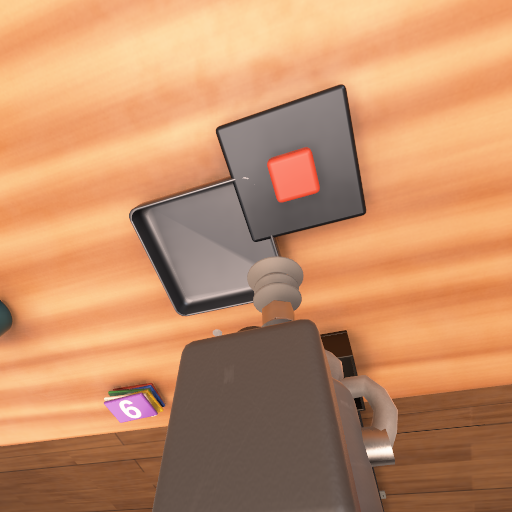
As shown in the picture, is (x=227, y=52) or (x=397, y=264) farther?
(x=397, y=264)

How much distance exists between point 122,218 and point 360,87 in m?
0.237

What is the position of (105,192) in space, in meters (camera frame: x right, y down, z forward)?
(-0.141, -0.060, 0.285)

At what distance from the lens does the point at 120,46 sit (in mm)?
232

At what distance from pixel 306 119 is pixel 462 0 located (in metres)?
0.124

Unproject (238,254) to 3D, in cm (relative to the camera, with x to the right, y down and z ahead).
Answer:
(-1.7, -0.1, 29.7)

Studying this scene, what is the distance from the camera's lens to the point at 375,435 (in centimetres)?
7.7

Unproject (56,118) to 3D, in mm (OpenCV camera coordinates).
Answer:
(-171, -118, 260)

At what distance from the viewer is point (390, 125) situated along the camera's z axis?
9.37 inches

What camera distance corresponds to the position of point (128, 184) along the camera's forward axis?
280 millimetres

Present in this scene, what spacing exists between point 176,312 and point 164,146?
16.1 cm

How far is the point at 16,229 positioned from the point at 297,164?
0.294m

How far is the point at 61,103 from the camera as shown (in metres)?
0.255

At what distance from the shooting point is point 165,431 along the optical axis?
1.641 m

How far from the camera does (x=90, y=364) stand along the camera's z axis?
0.390 metres

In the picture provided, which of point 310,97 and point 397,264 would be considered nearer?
point 310,97

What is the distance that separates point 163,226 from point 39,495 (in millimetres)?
2827

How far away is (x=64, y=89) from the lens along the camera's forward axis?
9.83 inches

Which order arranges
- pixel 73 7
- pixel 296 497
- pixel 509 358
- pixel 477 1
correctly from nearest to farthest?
pixel 296 497, pixel 477 1, pixel 73 7, pixel 509 358

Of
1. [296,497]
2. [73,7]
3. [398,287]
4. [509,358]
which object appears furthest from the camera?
[509,358]

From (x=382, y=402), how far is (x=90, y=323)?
0.362 metres

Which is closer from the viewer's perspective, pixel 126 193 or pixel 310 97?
pixel 310 97

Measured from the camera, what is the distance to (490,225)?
264 millimetres
